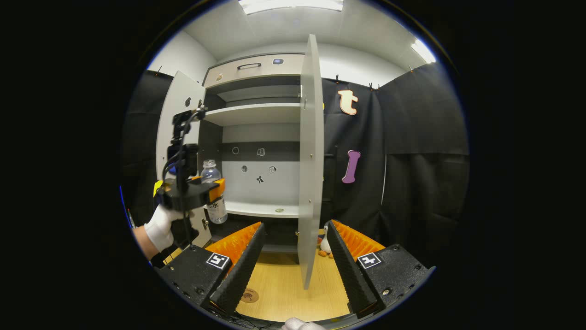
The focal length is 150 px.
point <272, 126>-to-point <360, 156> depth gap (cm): 34
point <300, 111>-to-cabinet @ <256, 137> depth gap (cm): 25
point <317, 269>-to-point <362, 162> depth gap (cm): 57
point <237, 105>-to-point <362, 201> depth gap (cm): 36
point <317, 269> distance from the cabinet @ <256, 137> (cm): 83
